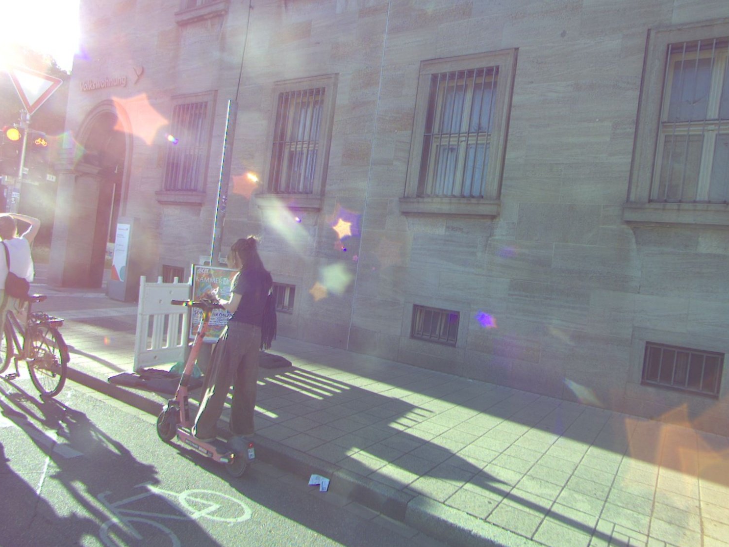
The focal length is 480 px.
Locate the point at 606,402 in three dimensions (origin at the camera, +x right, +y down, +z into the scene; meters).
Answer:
(3.12, 1.59, 6.01)

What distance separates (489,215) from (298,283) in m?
3.85

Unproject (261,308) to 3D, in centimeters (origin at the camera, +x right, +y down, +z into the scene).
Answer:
(-83, 28, 400)

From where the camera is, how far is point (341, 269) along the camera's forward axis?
338 inches

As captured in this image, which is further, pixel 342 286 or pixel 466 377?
pixel 342 286

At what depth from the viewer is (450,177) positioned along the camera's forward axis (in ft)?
25.8

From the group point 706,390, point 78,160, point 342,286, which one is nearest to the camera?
point 706,390

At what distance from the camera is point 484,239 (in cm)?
714

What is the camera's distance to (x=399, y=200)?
25.9 feet

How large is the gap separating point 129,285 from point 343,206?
6.18 meters

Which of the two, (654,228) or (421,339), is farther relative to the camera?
(421,339)

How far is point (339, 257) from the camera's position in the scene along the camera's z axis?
8.63 metres

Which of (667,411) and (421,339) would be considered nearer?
(667,411)

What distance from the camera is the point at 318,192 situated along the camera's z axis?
8.99 metres

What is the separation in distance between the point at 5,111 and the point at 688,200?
43805mm

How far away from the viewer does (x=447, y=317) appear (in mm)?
7666

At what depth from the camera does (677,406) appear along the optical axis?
5.59 metres

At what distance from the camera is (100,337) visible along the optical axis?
7.92 m

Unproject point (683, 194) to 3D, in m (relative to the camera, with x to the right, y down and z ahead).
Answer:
(3.93, -0.94, 5.76)

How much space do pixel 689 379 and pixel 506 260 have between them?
269 centimetres

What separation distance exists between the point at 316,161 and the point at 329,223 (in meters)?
1.22

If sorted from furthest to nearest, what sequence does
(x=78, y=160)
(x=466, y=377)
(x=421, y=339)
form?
(x=78, y=160) → (x=421, y=339) → (x=466, y=377)

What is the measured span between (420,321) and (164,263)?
6.68 meters
